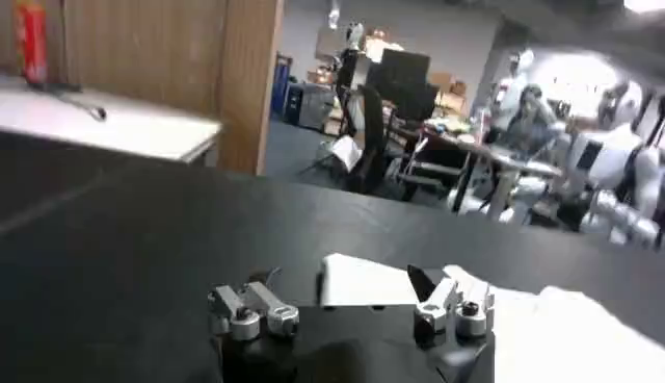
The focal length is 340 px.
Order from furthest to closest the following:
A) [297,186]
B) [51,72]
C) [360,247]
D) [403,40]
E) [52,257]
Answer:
[403,40] > [51,72] > [297,186] > [360,247] > [52,257]

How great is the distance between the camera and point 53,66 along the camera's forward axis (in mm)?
1194

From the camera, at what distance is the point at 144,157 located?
57.9cm

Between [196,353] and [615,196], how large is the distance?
2.142 metres

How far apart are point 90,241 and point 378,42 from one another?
638.6 cm

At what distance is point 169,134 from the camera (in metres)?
0.805

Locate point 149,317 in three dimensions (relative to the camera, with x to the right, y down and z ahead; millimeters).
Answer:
(-136, 95, 256)

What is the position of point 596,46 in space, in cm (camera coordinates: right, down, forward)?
(442.0, -240.5, 564.1)

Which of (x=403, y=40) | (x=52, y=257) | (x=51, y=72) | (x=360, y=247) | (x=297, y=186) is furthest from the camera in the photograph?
(x=403, y=40)

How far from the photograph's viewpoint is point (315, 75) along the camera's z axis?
243.56 inches

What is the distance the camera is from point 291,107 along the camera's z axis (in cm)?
641.2

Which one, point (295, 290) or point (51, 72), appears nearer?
point (295, 290)

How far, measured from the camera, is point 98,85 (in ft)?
4.069

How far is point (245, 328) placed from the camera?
5.22 inches

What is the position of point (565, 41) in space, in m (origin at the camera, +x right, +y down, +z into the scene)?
(3.938, -2.513, 5.685)

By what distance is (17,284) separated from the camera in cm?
25.8

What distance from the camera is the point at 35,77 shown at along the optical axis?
1050mm

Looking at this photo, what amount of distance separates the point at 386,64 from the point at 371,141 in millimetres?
863

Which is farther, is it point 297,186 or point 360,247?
point 297,186

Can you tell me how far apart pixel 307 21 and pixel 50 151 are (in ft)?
20.497

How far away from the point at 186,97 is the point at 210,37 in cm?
23.8

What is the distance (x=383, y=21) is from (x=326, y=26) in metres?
0.993
